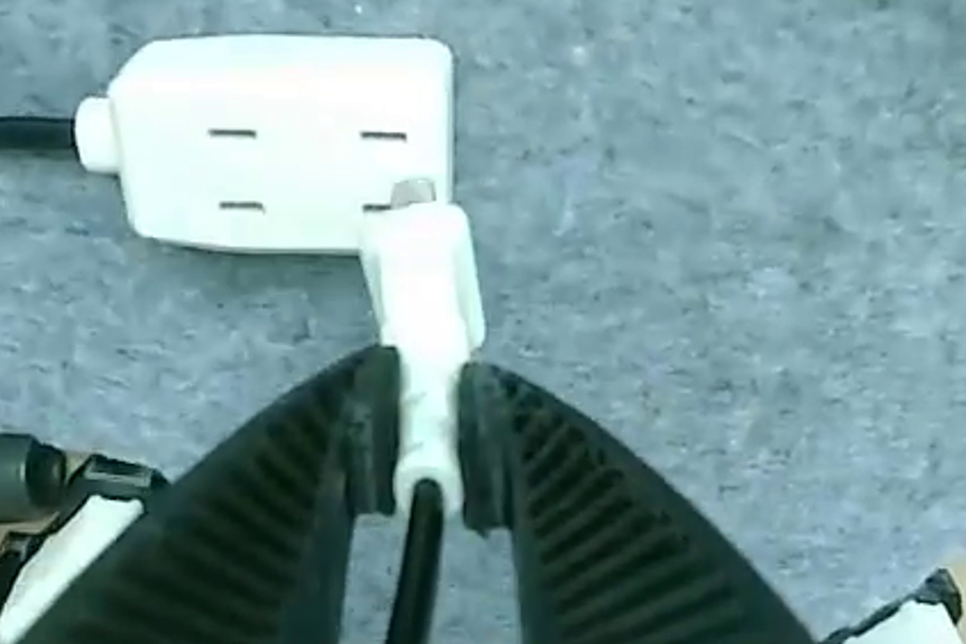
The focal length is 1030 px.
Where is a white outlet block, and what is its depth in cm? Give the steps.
Location: (275, 138)
Edges: (76, 139), (452, 148)
Apparent span = √((452 - 76)² + (148 - 139)²) = 376 px
Physical span ≈ 5.6 cm
Depth = focal length × physical span / apparent span = 1030 × 5.6 / 376 = 15.3 cm
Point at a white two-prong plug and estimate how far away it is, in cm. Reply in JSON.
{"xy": [423, 282], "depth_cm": 14.0}
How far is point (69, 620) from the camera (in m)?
0.09
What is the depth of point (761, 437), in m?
0.20
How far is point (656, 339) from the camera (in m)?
0.19
